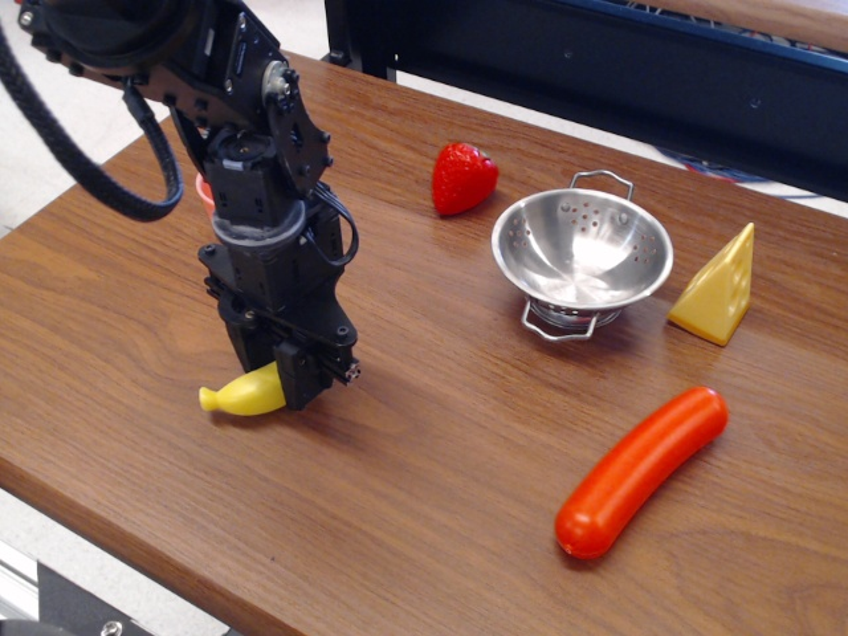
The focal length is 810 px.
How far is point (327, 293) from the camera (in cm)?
37.8
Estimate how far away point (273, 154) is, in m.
0.320
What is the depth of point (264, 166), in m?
0.315
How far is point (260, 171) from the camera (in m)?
0.316
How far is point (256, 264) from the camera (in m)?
0.351
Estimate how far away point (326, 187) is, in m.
0.364
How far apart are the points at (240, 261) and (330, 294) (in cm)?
4.4
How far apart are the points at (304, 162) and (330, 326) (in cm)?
7.5
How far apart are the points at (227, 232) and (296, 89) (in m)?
0.069
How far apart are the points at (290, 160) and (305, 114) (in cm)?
2.1
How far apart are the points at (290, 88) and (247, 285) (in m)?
0.102
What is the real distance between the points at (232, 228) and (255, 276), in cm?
2.7
